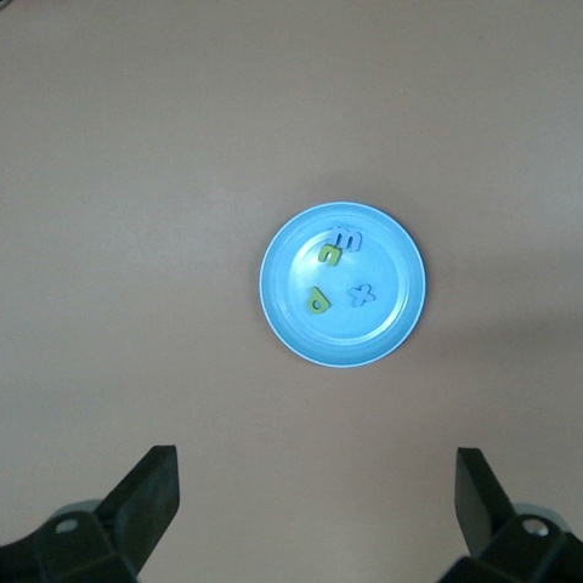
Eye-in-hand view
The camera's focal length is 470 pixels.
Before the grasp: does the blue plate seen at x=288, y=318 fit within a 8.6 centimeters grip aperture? No.
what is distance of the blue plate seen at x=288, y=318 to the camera ~59.0 centimeters.
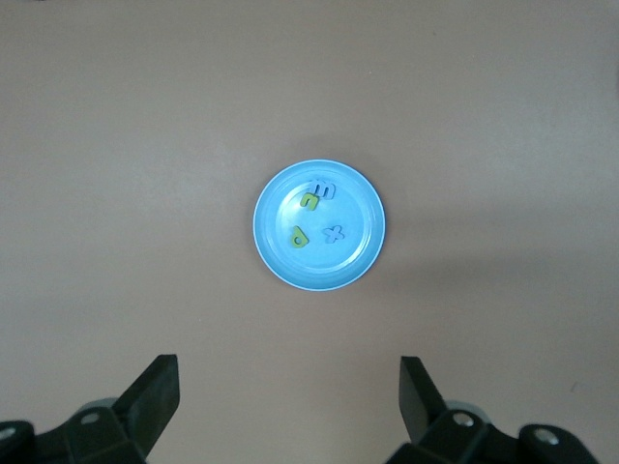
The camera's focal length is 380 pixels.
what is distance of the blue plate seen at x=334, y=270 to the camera ~58.9 centimeters.
